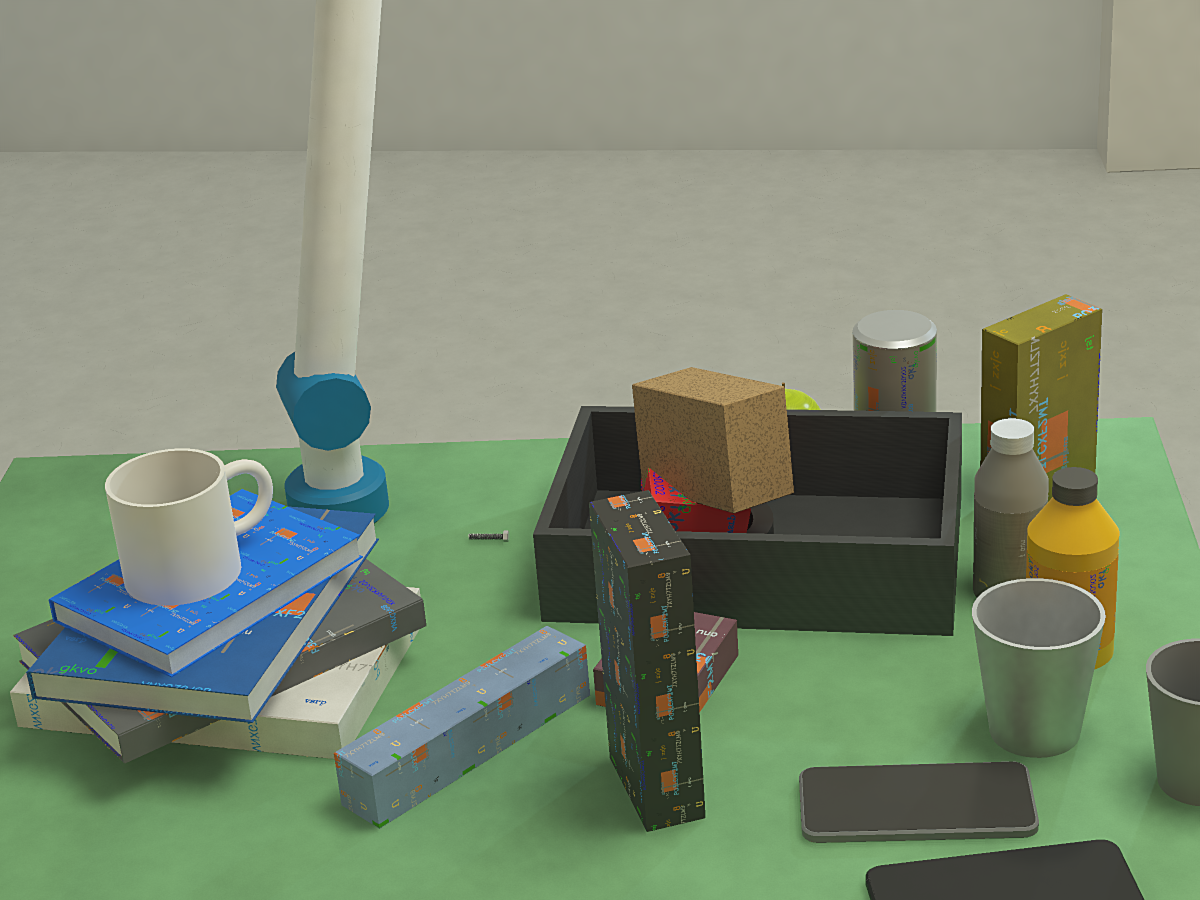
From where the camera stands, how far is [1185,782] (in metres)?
1.41

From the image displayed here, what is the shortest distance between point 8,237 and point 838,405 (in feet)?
6.43

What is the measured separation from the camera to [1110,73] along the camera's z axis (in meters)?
4.60

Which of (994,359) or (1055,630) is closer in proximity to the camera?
(1055,630)

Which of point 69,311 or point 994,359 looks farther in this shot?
point 69,311

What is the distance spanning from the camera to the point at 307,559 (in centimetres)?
156.9

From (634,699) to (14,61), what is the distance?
4153mm

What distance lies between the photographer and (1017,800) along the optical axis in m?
1.42

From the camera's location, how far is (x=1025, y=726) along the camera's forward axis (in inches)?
57.26

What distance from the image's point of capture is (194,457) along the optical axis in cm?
155.8

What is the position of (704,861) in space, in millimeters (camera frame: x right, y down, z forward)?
(65, 256, 1399)

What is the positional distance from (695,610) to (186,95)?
3.76m

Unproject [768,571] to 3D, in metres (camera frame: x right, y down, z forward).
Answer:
(0.120, 0.087, 1.600)

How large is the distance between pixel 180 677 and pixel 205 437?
8.146ft

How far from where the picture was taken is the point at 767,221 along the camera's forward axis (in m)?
4.60

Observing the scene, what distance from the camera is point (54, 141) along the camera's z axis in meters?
5.25

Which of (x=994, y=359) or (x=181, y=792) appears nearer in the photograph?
(x=181, y=792)
